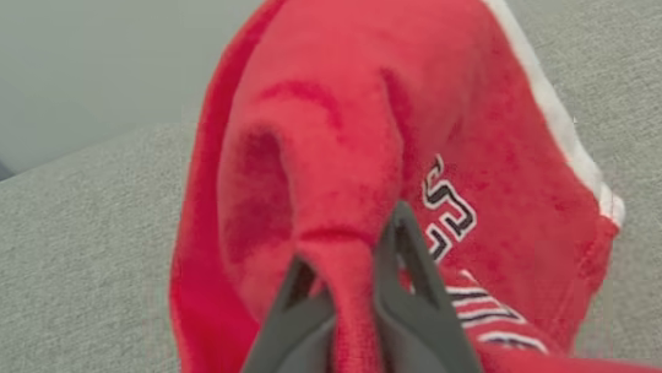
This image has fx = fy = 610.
- Guess how far the point at (x=123, y=196) is from the lens.
- 0.283 m
- The point at (x=179, y=55) is how far from the camera?
- 0.624 m
- Could you estimate how far the point at (x=81, y=3) is from the camera?
- 0.551 m
- Is the point at (x=42, y=308) farther from the camera than the point at (x=608, y=302), or is it the other way around?
- the point at (x=42, y=308)
- Depth of the point at (x=159, y=102) from the viewer?
- 0.662 m
- If I'm looking through this camera, how far away is the point at (x=595, y=70)?
- 0.271 m
- Find the distance between the point at (x=608, y=302) and the point at (x=159, y=102).
- 0.554 m
- What is the true 3D distance from the point at (x=123, y=196) to the point at (x=42, y=308)?
- 0.060 m
